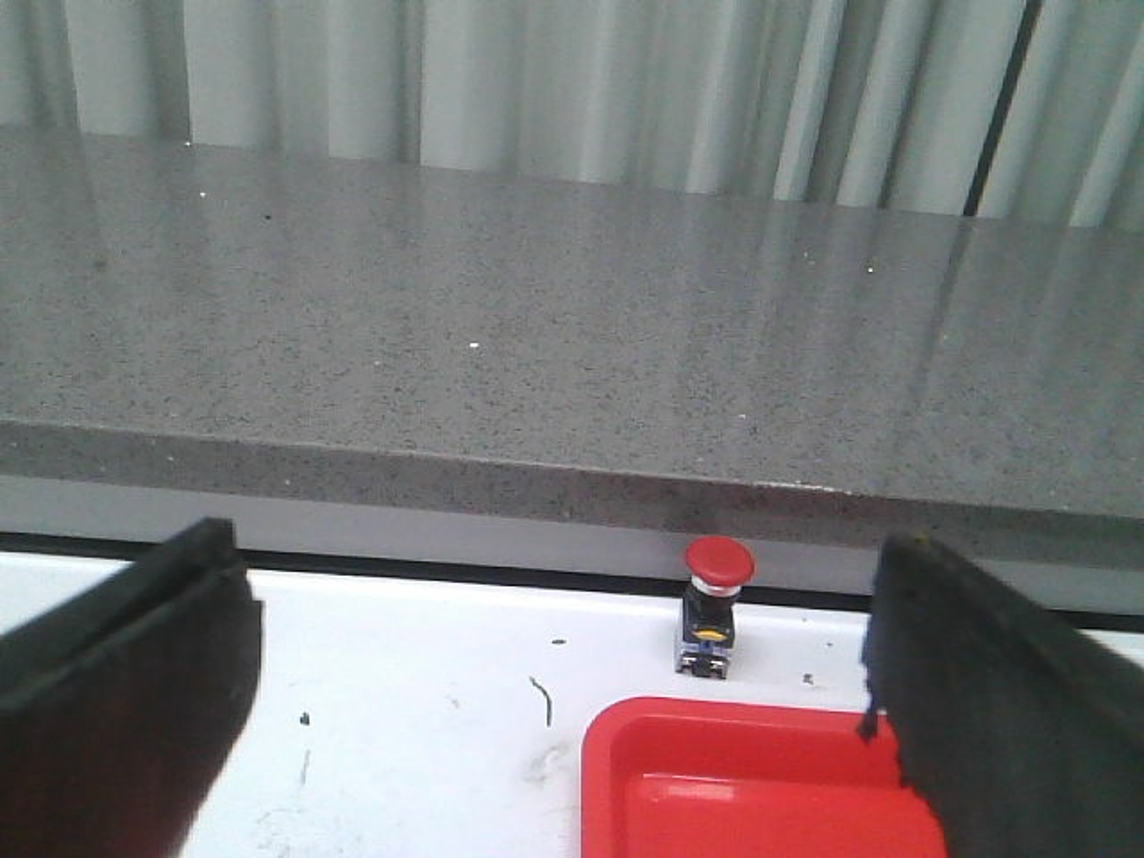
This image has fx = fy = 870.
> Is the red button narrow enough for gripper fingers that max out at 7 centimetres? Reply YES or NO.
YES.
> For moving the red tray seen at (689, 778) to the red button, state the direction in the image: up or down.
Up.
